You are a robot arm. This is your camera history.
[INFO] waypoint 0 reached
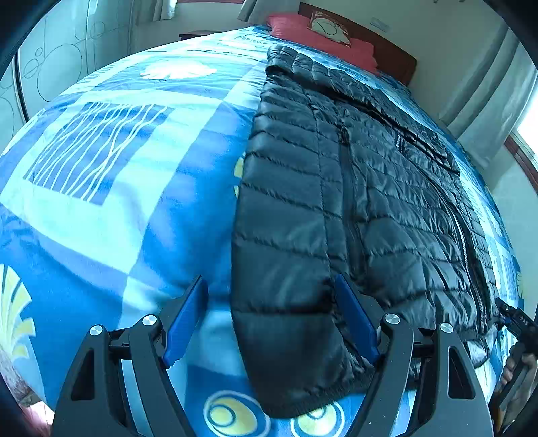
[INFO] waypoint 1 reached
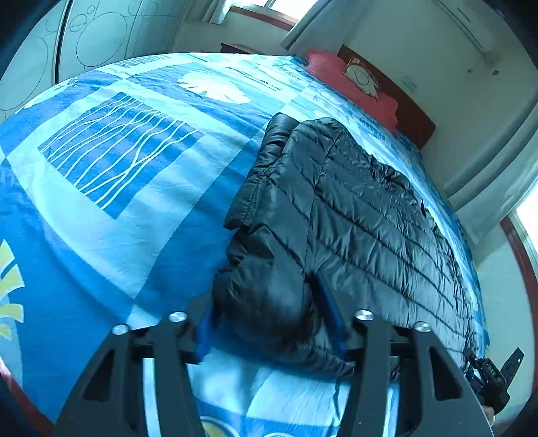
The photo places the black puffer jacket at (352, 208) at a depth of 6.8 inches.
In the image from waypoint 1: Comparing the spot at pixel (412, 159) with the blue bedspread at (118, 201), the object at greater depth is the spot at pixel (412, 159).
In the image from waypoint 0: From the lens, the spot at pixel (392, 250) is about 5.2 inches away.
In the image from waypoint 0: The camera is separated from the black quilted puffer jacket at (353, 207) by 6.4 inches.
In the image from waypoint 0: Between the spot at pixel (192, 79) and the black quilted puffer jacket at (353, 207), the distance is 11.9 inches.
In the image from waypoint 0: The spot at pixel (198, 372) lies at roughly 3.2 inches from the camera.
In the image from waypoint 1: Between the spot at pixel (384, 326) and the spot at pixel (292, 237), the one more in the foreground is the spot at pixel (384, 326).
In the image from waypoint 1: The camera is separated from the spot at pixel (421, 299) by 6.4 inches.
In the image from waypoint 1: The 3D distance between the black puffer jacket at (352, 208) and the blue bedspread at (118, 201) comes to 7.7 inches.
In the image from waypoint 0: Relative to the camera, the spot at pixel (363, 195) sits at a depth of 6.8 inches.
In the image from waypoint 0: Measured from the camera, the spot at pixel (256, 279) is 4.0 inches away.
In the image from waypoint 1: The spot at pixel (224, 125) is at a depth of 9.4 inches.
